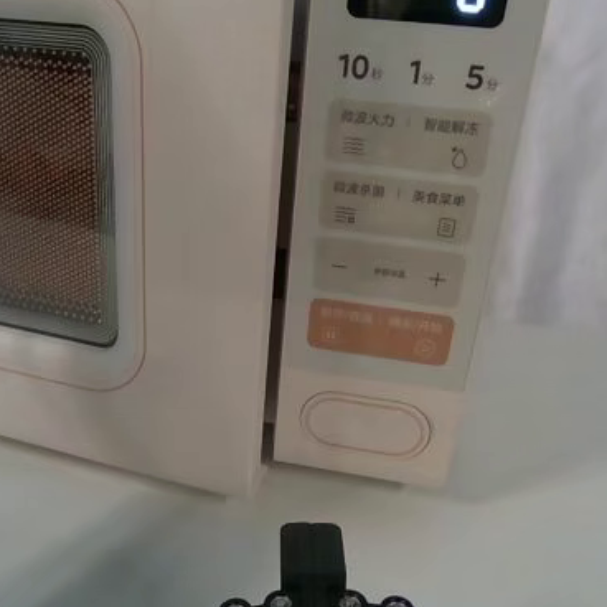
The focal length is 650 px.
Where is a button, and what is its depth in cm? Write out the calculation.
Position in the image: (350, 423)
Endpoints: (303, 416), (430, 434)
Size in pixels = √((430 − 303)² + (434 − 416)²) = 128 px
Actual size ≈ 5.7 cm
Distance from the camera = focal length × actual size / size in pixels = 650 × 5.7 / 128 = 28.9 cm
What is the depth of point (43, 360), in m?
0.283
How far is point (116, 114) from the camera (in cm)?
22.7
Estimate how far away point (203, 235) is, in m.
0.238
